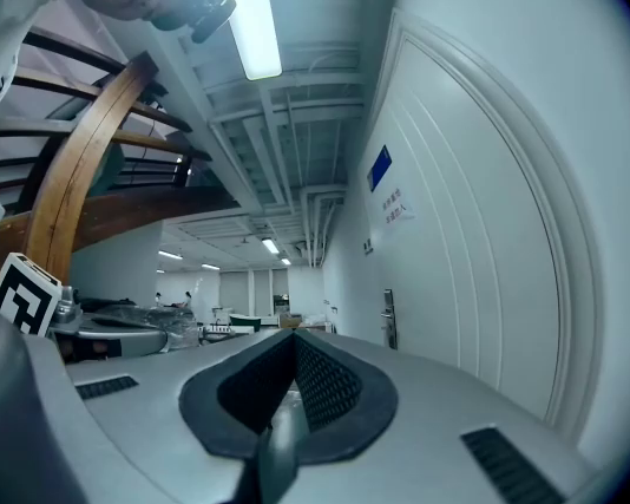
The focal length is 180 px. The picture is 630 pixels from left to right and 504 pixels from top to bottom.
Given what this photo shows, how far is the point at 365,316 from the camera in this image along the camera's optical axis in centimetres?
162.2

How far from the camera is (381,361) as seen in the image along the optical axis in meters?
0.070

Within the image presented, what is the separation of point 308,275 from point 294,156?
12.297 ft

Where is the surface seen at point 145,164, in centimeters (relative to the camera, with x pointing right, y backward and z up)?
(-250.9, -177.2, 129.2)

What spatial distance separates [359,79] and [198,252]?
14.915ft

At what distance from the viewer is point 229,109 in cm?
104.1

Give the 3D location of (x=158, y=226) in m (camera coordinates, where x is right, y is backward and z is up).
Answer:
(-2.429, -2.138, 0.378)

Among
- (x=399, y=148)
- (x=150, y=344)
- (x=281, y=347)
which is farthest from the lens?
(x=399, y=148)

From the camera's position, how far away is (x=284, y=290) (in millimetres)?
5088

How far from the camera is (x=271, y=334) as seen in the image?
0.314 ft

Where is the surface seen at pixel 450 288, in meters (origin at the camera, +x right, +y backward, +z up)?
(0.447, -0.521, -0.124)

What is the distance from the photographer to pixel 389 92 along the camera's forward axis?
0.632 metres

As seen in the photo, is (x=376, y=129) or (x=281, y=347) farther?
(x=376, y=129)

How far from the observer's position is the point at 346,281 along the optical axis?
2403mm

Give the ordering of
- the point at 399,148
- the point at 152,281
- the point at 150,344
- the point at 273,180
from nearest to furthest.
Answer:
the point at 150,344
the point at 399,148
the point at 273,180
the point at 152,281

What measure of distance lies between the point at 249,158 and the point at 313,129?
770 mm

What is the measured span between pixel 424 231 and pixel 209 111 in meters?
1.578

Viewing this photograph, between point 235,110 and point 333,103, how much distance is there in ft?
2.322

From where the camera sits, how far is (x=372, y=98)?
84.8 cm

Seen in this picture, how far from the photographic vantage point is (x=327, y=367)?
0.251ft

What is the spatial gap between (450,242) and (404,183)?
34.1 cm

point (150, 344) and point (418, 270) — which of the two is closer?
point (150, 344)

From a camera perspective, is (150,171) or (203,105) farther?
(150,171)
